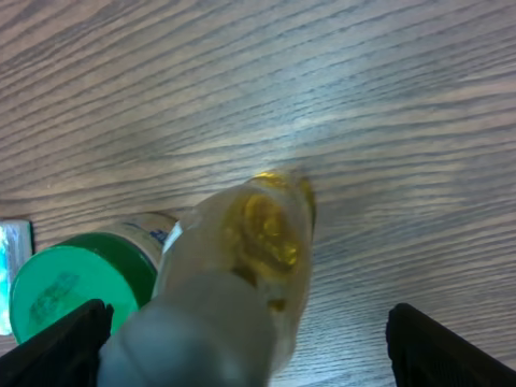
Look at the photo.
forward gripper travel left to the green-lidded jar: 2.0 inches.
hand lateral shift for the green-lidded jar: 2.7 inches left.
